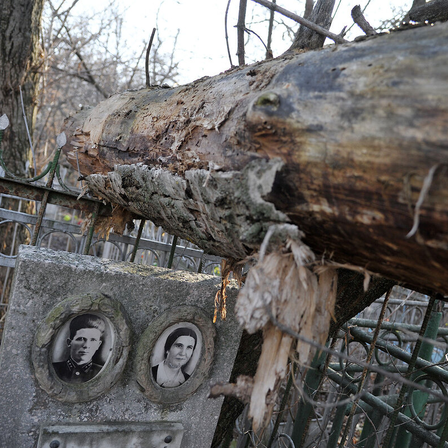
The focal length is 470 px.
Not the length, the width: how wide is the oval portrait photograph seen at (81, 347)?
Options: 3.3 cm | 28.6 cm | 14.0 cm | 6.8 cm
14.0 cm

